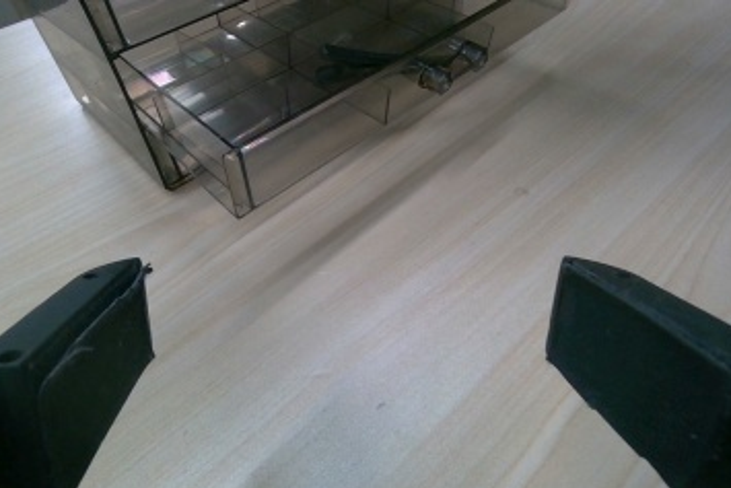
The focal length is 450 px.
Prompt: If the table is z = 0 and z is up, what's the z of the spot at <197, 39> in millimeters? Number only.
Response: 63

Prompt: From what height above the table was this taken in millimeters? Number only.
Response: 150

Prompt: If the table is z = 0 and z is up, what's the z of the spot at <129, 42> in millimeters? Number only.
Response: 72

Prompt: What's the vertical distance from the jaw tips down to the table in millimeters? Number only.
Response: 58

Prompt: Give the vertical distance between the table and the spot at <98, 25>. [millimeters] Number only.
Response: 82

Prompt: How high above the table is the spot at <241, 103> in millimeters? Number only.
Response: 26

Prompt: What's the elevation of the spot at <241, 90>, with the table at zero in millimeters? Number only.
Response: 32

